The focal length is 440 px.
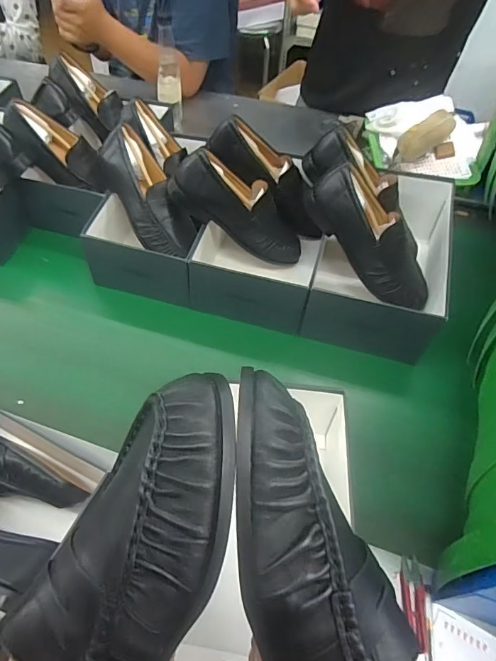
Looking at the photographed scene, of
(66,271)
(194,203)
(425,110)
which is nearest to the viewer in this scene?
(194,203)

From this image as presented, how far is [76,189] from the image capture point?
0.848 m

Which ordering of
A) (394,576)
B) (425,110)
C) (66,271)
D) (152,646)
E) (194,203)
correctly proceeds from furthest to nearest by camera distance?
1. (425,110)
2. (66,271)
3. (194,203)
4. (394,576)
5. (152,646)

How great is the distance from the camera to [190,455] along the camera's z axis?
0.698 feet

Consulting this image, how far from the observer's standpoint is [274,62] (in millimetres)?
2506

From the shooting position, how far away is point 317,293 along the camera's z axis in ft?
2.255

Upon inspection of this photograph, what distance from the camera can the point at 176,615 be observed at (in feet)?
0.678

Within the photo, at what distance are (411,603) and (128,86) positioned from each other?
1299 mm

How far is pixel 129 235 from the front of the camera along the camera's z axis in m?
0.855

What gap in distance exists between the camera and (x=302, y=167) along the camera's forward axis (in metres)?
0.809

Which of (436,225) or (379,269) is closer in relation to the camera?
(379,269)

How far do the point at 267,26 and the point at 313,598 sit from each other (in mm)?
2731

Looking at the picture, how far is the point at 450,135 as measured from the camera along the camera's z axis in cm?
104.0

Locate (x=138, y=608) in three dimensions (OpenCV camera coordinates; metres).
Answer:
(-0.054, 0.136, 0.199)

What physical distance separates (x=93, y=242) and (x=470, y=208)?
30.82 inches

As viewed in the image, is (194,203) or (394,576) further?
(194,203)

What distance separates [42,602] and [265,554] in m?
0.117

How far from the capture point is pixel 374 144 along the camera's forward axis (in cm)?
103.5

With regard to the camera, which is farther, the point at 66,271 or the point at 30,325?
the point at 66,271

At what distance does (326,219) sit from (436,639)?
22.85 inches

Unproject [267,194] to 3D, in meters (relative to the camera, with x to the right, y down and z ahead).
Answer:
(0.026, -0.221, 0.763)

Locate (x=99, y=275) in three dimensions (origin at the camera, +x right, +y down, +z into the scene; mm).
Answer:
(-268, -96, 772)

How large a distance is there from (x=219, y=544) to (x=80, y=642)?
0.273 feet
